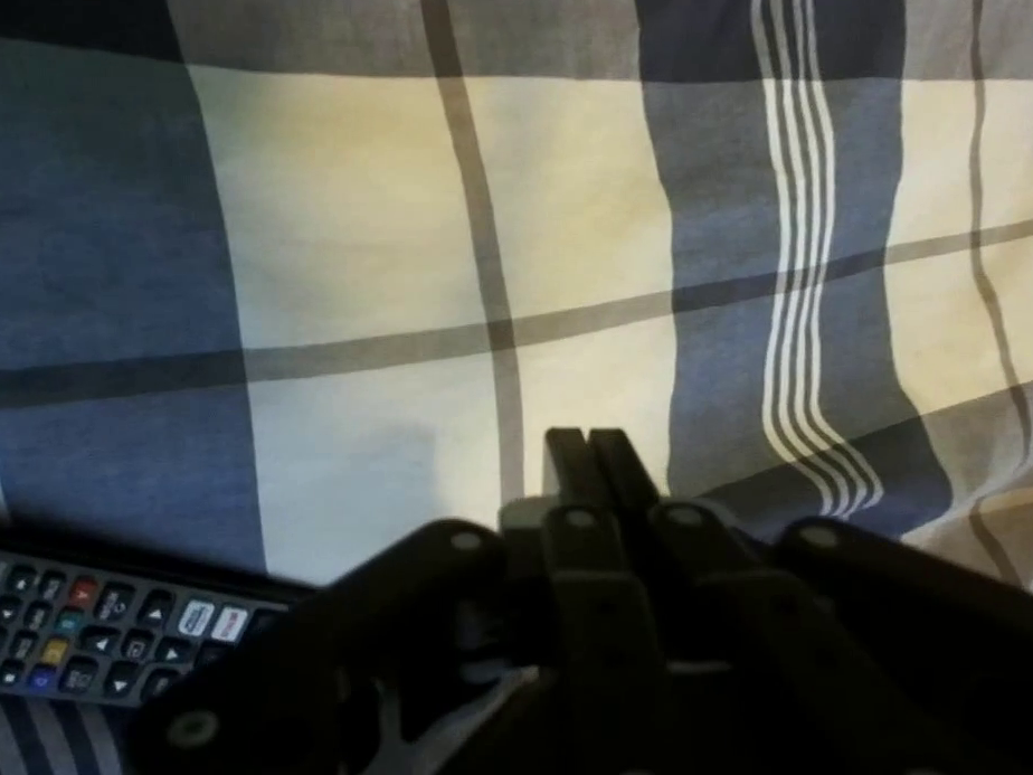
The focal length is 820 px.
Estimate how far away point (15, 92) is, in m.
0.184
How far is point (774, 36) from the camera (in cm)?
31.8
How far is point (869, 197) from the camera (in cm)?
35.9
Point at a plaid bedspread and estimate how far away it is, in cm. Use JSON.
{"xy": [209, 239], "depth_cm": 20.6}
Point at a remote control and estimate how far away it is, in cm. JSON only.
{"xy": [25, 611], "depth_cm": 20.2}
